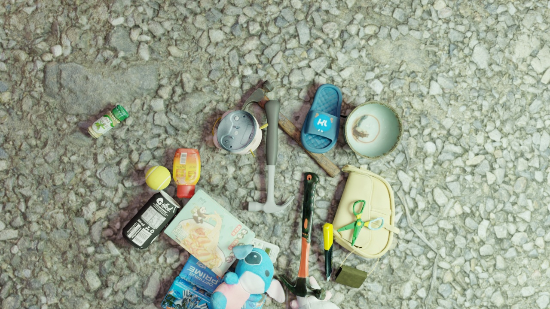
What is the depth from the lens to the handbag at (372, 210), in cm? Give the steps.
Edge pixels: (365, 168), (365, 257)
Real size parallel to the image plane ≈ 24.3 cm
Apparent size = 257 - 168 = 89 px
Focal length ≈ 390 px
Depth = focal length * real size / apparent size = 390 * 24.3 / 89 = 106.5 cm
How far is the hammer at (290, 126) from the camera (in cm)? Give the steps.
Edge pixels: (258, 88), (340, 171)
Real size parallel to the image plane ≈ 33.0 cm
Apparent size = sqrt((340 - 258)^2 + (171 - 88)^2) = 117 px
Depth = focal length * real size / apparent size = 390 * 33.0 / 117 = 110.0 cm
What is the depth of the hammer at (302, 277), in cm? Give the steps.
Edge pixels: (310, 172), (318, 299)
Real size parallel to the image plane ≈ 34.5 cm
Apparent size = sqrt((318 - 310)^2 + (299 - 172)^2) = 127 px
Depth = focal length * real size / apparent size = 390 * 34.5 / 127 = 105.9 cm
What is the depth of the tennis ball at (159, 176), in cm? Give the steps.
Edge pixels: (145, 177), (171, 177)
Real size parallel to the image plane ≈ 7.0 cm
Apparent size = 171 - 145 = 26 px
Depth = focal length * real size / apparent size = 390 * 7.0 / 26 = 105.0 cm
